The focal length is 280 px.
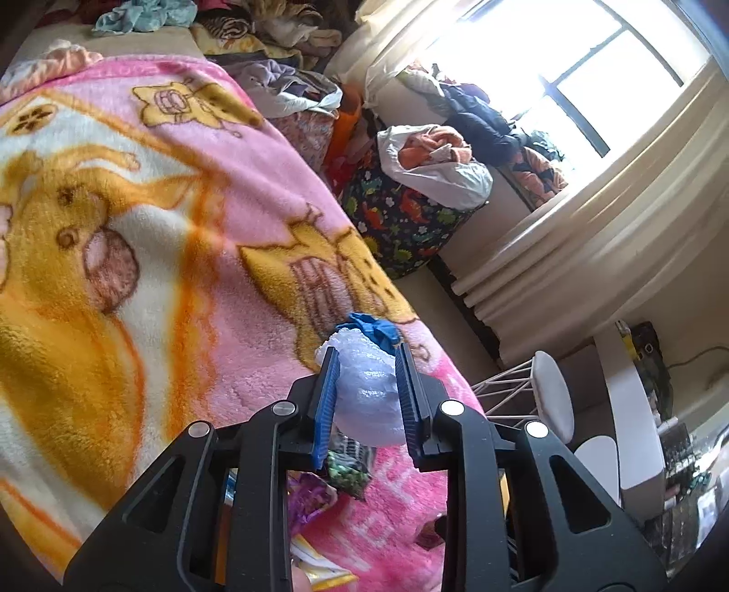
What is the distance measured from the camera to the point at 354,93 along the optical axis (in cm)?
118.4

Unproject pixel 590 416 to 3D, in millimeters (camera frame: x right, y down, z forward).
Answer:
(1232, 695, 1038)

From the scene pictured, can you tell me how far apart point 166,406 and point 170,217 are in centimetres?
14.7

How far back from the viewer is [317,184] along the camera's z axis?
36.0 centimetres

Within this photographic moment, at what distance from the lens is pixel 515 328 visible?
1278mm

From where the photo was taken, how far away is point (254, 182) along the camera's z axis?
0.899ft

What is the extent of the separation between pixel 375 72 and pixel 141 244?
1502 mm

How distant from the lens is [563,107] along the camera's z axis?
1.30 meters

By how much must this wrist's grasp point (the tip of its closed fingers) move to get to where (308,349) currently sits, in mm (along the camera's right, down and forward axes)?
(-46, 14, 93)

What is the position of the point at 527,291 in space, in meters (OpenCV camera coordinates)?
(0.759, 0.009, 1.154)

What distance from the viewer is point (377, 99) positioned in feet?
4.43

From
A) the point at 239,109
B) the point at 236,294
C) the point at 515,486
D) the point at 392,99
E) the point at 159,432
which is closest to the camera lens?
the point at 515,486

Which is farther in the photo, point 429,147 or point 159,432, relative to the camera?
point 429,147

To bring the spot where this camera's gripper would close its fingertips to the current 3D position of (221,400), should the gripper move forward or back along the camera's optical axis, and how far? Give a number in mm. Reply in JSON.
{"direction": "forward", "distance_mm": 21}

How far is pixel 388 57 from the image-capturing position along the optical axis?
1.08m

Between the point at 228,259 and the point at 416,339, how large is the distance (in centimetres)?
21.4

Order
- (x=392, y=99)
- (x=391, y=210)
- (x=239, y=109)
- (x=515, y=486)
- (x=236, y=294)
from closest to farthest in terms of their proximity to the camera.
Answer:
(x=515, y=486) < (x=236, y=294) < (x=239, y=109) < (x=391, y=210) < (x=392, y=99)

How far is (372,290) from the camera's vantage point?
0.29 metres

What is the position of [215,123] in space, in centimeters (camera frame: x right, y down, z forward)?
(-20.9, -23.4, 30.3)

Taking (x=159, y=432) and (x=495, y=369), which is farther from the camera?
(x=495, y=369)

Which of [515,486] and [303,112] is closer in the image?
[515,486]

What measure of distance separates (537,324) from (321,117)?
1.40m

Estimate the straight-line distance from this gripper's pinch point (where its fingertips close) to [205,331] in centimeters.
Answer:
11.5

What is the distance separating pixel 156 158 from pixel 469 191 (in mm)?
960

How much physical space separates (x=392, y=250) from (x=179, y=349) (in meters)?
1.05

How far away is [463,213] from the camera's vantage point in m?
1.01

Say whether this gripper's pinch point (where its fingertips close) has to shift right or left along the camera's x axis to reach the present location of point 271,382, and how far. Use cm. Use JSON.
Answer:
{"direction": "left", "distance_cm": 6.6}
